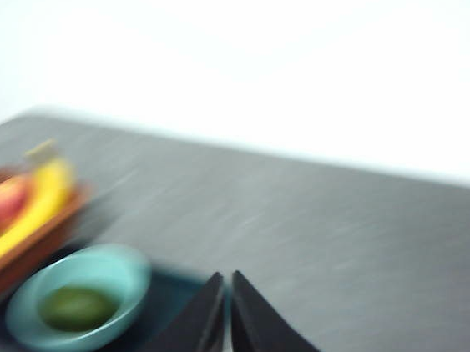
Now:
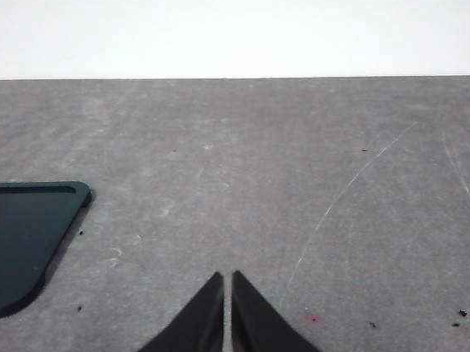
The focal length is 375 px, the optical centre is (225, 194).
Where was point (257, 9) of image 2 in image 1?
[426, 114]
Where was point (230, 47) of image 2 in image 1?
[389, 142]
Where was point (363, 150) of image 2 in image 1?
out of view
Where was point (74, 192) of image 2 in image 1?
hidden
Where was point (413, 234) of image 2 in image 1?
out of view
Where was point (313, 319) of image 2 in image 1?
out of view
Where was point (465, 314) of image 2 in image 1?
out of view
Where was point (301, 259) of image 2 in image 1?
out of view
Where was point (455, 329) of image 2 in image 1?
out of view
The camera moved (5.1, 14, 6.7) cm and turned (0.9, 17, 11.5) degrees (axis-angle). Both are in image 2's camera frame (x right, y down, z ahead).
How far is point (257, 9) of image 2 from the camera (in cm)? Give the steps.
Same point in image 1: (426, 114)
Lens distortion: small
With the camera's turn undone = (426, 114) rotated by (-0.9, -17, -11.5) degrees = (283, 103)
Disparity in y = 103 - 9 = 94 px
Pixels from centre = 103 - 194 = -91 px
Depth = (focal length * move down - pixels from centre * move ahead) / disparity = (375 * 14 - (-91) * 6.7) / 94 = (5250 - (-609.7)) / 94 = 5859.7 / 94 = 62.3 cm
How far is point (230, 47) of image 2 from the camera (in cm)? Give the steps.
Same point in image 1: (389, 142)
Lens distortion: small
With the camera's turn undone = (389, 142) rotated by (-0.9, -17, -11.5) degrees = (257, 133)
Disparity in y = 133 - 47 = 86 px
Pixels from centre = 133 - 194 = -61 px
Depth = (focal length * move down - pixels from centre * move ahead) / disparity = (375 * 14 - (-61) * 6.7) / 86 = (5250 - (-408.7)) / 86 = 5658.7 / 86 = 65.8 cm
